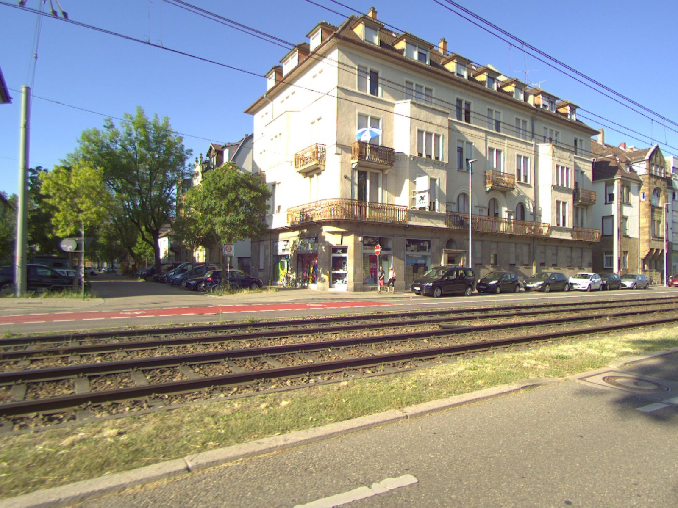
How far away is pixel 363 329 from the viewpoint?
10.1 metres

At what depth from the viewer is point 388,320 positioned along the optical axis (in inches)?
476

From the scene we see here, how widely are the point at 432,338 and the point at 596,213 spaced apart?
162ft

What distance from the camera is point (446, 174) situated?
3238cm

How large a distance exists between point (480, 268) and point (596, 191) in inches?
990

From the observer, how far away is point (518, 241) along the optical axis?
123ft

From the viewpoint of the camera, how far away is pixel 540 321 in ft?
38.8

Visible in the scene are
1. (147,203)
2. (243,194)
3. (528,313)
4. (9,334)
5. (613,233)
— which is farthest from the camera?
(613,233)

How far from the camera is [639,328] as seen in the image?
37.0 feet

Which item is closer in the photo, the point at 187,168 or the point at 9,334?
the point at 9,334

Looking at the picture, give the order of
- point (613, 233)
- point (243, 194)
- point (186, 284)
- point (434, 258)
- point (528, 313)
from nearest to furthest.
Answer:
point (528, 313) < point (243, 194) < point (186, 284) < point (434, 258) < point (613, 233)

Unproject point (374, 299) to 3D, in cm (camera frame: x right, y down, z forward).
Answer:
(184, 221, 2138)

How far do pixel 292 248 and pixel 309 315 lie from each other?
63.2ft

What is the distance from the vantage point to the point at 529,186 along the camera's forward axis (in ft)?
126

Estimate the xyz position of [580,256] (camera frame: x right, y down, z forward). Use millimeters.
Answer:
(24867, 271, 43254)

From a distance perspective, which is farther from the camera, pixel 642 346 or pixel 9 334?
pixel 9 334

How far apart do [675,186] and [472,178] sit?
41.7 m

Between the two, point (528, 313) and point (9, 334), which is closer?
point (9, 334)

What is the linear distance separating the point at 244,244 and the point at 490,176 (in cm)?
2525

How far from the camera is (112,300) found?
717 inches

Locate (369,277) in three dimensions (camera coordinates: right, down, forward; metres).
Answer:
(2.10, 1.59, 28.83)

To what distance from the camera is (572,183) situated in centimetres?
4305

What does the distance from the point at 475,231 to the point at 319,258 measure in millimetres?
14103
